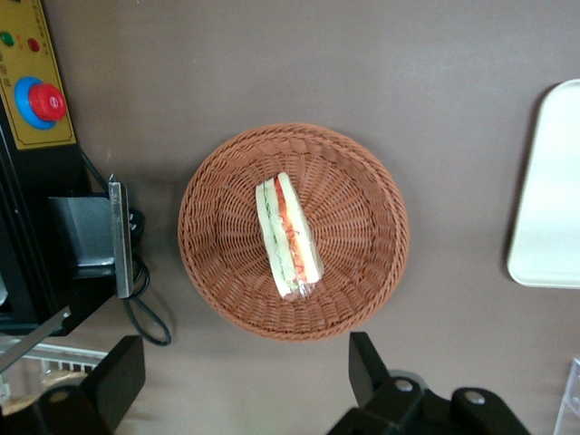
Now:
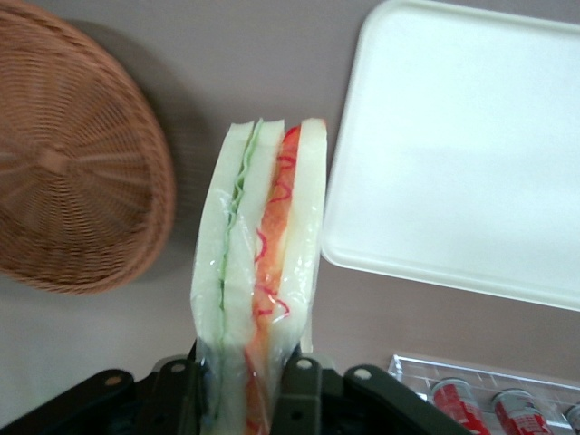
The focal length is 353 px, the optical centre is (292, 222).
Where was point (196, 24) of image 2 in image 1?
[411, 117]
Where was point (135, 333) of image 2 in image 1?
[335, 370]
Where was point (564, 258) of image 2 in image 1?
out of view
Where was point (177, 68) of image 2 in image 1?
[394, 149]
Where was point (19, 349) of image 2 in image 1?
[226, 398]
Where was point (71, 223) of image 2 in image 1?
hidden
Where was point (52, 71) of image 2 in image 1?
[301, 164]
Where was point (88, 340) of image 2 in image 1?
[291, 382]
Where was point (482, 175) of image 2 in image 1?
out of view
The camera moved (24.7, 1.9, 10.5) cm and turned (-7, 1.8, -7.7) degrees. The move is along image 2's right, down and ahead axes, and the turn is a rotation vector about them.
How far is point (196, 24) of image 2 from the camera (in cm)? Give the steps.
Match in image 1: (411, 117)
Lens distortion: small
Corrected for the turn = (411, 117) rotated by (7, -1.8, 7.7) degrees = (420, 87)
Disparity in x = 420 - 196 = 224 px
Pixels from centre = 420 - 292 = 128 px
Depth = (focal length * move right - pixels from centre * move ahead) / disparity = (353 * 24.7 - 128 * 10.5) / 224 = (8719.1 - 1344) / 224 = 7375.1 / 224 = 32.9 cm
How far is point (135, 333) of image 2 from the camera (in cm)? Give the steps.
Match in image 1: (335, 370)
Lens distortion: small
Corrected for the turn = (335, 370) rotated by (7, -1.8, 7.7) degrees = (306, 325)
Disparity in x = 306 - 135 = 171 px
Pixels from centre = 306 - 292 = 14 px
Depth = (focal length * move right - pixels from centre * move ahead) / disparity = (353 * 24.7 - 14 * 10.5) / 171 = (8719.1 - 147) / 171 = 8572.1 / 171 = 50.1 cm
